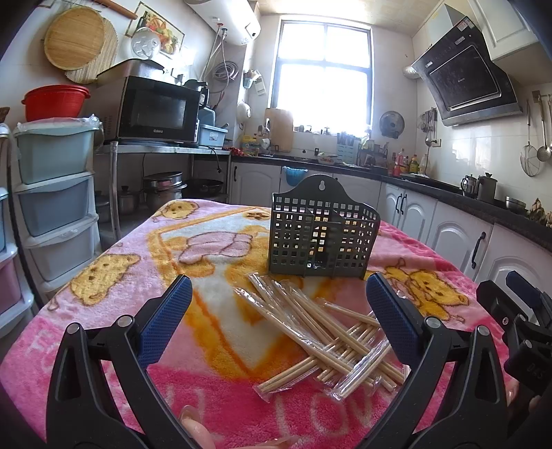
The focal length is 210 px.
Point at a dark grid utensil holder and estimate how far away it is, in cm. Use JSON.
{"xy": [323, 232], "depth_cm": 32.8}
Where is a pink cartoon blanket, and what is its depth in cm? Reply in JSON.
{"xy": [223, 350], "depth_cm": 17.8}
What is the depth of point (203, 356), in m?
0.165
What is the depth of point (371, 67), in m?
1.798
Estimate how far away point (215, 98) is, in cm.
170.6
